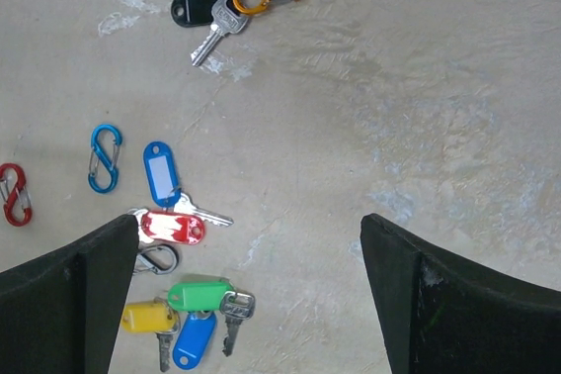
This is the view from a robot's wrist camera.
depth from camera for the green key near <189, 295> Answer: ~28.2 cm
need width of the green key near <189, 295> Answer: ~2.1 cm
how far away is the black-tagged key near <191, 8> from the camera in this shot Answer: ~26.5 cm
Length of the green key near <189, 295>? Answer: ~4.1 cm
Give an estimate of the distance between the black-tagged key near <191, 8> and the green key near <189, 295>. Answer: ~20.2 cm
